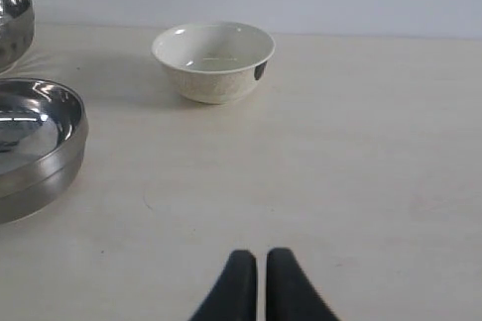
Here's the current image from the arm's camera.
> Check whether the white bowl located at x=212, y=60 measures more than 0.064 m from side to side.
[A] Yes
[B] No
A
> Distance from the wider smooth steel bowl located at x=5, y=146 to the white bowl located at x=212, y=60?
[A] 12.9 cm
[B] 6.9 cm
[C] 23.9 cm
C
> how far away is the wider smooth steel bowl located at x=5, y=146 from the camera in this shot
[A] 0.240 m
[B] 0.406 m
B
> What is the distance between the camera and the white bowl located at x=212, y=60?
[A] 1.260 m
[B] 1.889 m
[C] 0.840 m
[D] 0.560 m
D
